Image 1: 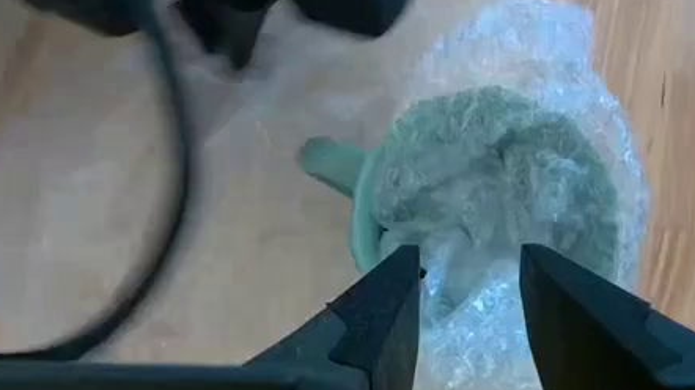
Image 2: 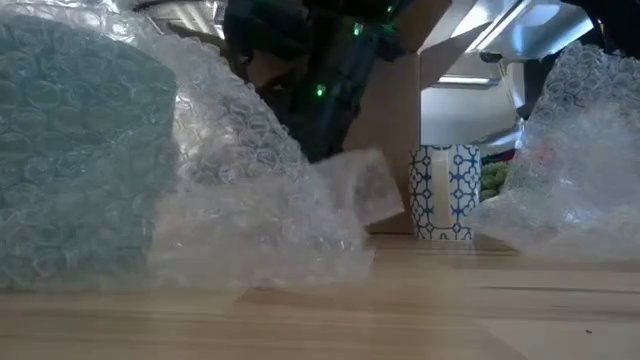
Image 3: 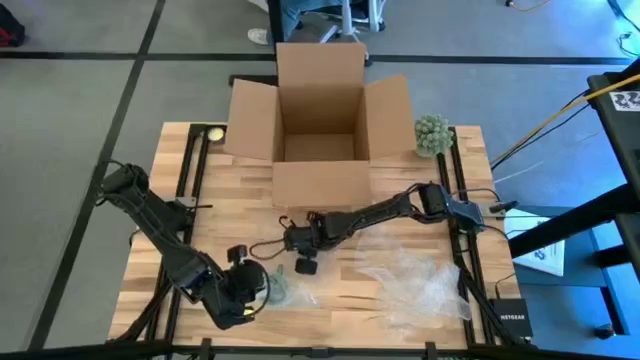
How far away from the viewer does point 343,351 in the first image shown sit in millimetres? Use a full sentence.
The distance from the camera to point 343,351 in the first image shown is 64 mm.
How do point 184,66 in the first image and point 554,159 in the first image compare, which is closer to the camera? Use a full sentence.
Of point 554,159 in the first image and point 184,66 in the first image, the one nearer the lens is point 554,159 in the first image.
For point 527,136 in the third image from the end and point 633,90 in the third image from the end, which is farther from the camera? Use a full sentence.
From the camera's viewpoint, the farther of point 527,136 in the third image from the end and point 633,90 in the third image from the end is point 633,90 in the third image from the end.
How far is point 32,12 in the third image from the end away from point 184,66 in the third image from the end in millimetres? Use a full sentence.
A string stretched from point 32,12 in the third image from the end to point 184,66 in the third image from the end would measure 95 mm.
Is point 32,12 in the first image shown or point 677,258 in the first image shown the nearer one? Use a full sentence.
Of point 32,12 in the first image shown and point 677,258 in the first image shown, nearest the camera position is point 677,258 in the first image shown.
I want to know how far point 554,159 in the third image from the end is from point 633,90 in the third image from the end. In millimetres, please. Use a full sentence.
The straight-line distance between point 554,159 in the third image from the end and point 633,90 in the third image from the end is 164 mm.
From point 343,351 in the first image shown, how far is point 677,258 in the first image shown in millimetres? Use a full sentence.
The actual distance between point 343,351 in the first image shown and point 677,258 in the first image shown is close to 242 mm.
